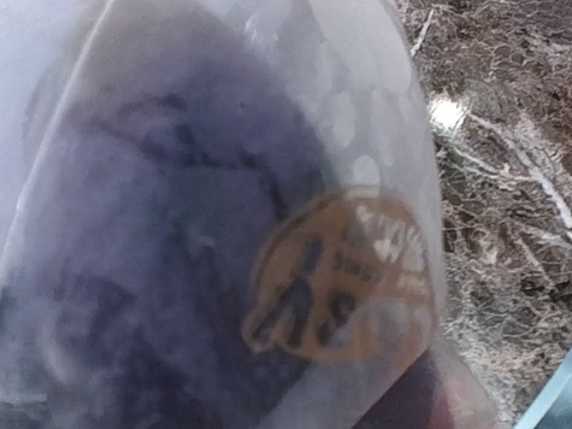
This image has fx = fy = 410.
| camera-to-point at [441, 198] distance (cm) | 22.3 |
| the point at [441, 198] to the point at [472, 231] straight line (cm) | 2.6 |
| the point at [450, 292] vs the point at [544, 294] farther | point at [450, 292] |
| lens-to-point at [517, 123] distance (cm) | 19.2 |
